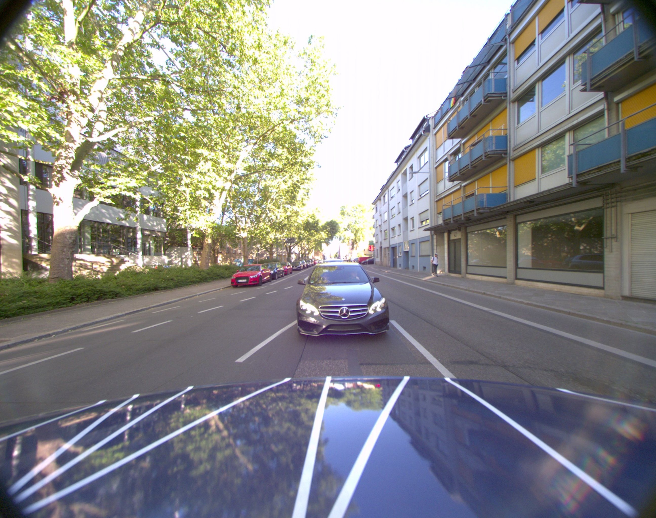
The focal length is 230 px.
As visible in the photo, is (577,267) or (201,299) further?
(577,267)

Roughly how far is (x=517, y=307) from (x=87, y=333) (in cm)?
1283

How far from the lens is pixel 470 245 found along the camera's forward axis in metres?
14.9

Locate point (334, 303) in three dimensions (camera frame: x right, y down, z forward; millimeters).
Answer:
(105, 793, 4311)

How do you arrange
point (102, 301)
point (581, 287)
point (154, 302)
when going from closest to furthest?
point (581, 287)
point (102, 301)
point (154, 302)

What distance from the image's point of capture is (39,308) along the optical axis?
687cm

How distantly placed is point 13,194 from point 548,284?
26.2 metres

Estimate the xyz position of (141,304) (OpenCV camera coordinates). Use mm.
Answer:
(-7569, 1720, 9298)

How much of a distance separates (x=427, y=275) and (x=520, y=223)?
9.22 m

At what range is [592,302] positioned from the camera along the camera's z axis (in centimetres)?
743

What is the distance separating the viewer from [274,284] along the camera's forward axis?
647 inches

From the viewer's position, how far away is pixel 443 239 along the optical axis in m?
19.0

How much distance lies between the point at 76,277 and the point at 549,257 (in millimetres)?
25228

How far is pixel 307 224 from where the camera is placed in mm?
34731

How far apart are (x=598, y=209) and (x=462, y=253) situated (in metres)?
7.96

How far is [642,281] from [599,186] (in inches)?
115

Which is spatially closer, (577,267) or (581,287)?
(581,287)

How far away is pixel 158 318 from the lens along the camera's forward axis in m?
7.36

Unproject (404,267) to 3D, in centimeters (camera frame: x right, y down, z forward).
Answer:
(917, 71, 2826)

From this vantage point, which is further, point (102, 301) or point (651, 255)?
point (102, 301)

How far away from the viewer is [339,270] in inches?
242

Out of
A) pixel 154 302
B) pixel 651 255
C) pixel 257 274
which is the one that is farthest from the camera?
pixel 257 274

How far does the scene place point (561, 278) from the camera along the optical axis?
8.84 m
